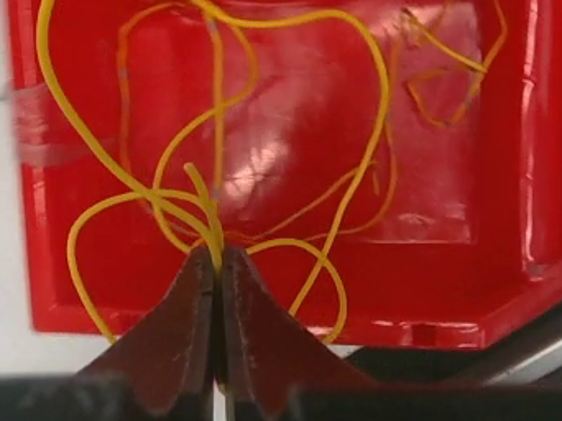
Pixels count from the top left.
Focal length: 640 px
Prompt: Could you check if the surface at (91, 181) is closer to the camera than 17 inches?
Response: Yes

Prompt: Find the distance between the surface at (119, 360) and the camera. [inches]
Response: 3.3 inches

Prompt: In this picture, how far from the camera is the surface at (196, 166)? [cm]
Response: 25.7 centimetres

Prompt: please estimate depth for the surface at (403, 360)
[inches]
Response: 10.8 inches

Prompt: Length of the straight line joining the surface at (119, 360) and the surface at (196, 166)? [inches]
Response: 7.0 inches

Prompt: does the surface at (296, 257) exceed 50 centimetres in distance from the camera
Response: No

